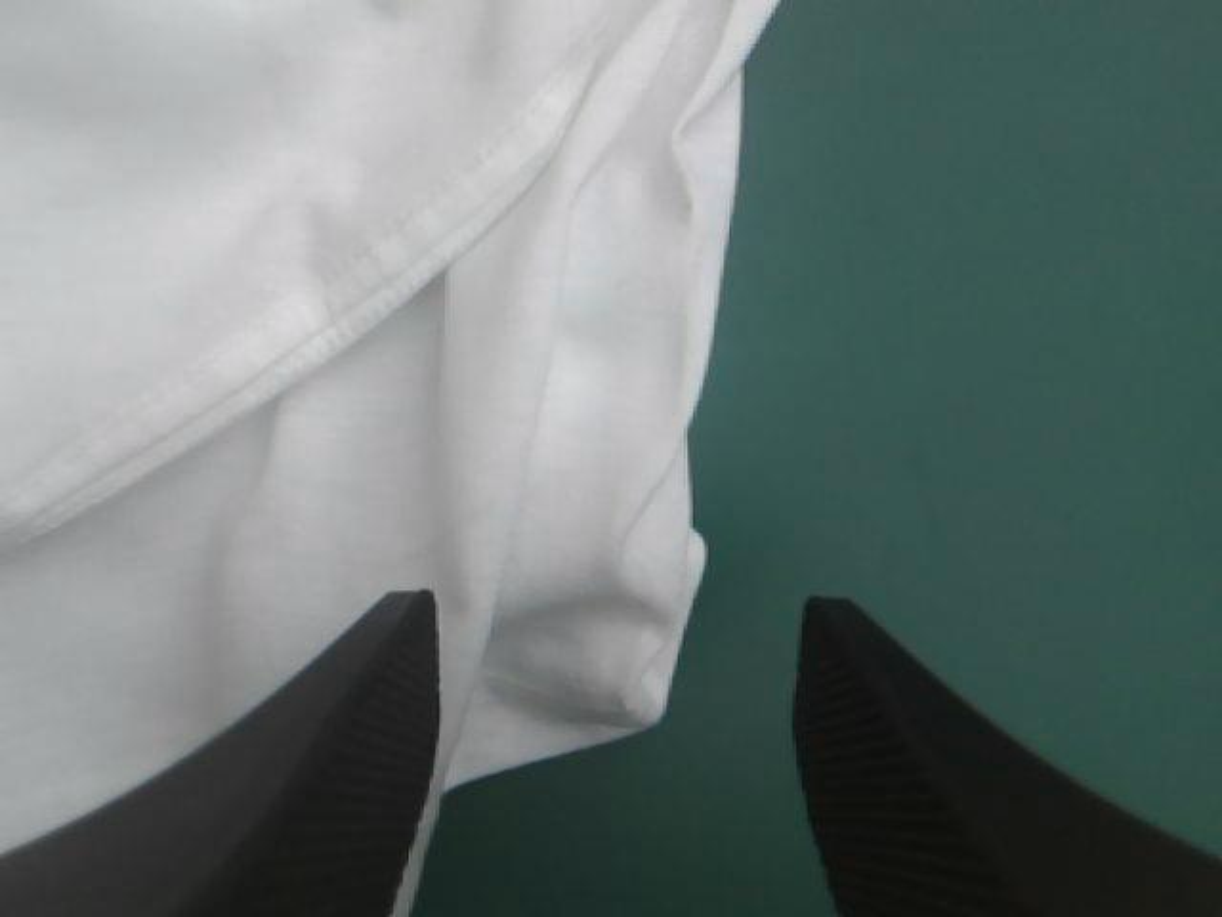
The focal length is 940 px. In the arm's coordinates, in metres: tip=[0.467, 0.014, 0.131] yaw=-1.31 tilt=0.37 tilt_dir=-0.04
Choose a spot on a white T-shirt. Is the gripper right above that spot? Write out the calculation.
White T-shirt: at (363, 272)
Going straight down, the gripper lands at: (591, 603)
Error right in the picture: about -0.038 m
Error up in the picture: about 0.054 m
Picture right, in the arm's axes = (cos(yaw), sin(yaw)) = (cos(-1.31), sin(-1.31)) = (0.258, -0.966)
Picture up, in the arm's axes = (-sin(yaw), cos(yaw)) = (0.966, 0.258)
Move = error right * picture right + error up * picture up = -0.038 * (0.258, -0.966) + 0.054 * (0.966, 0.258) = (0.042, 0.051) m
New position = tip + move = (0.467, 0.014) + (0.042, 0.051) = (0.509, 0.065) m
Distance to move = sqrt(0.042^2 + 0.051^2) = 0.066 m
Lined up (within 0.02 m)? 0.066 >= 0.02, so no
